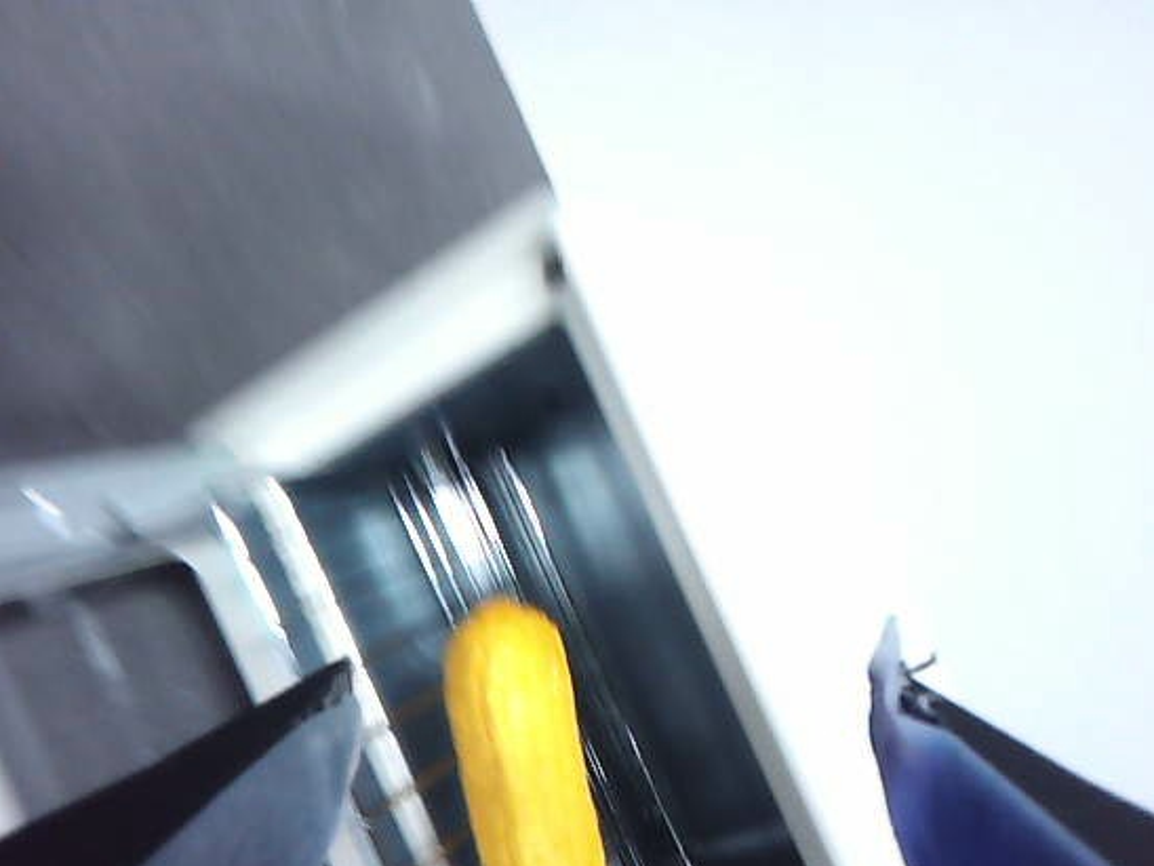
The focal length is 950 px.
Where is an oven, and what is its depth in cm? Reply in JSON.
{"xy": [394, 338], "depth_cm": 31.6}
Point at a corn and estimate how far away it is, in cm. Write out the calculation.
Location: (523, 780)
Endpoints: (469, 811), (591, 786)
Apparent size = √((591 − 469)² + (811 − 786)²) = 125 px
Actual size ≈ 4.2 cm
Depth = focal length × actual size / apparent size = 950 × 4.2 / 125 = 31.9 cm
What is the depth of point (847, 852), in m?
0.105
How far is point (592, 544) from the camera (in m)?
0.492
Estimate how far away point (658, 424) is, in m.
0.294
